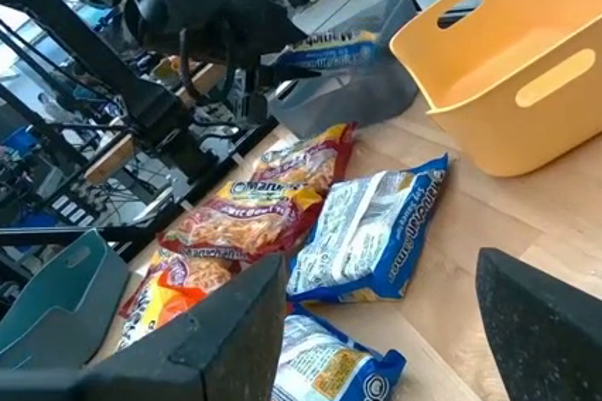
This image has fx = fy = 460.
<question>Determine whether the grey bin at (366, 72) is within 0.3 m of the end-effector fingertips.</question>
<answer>no</answer>
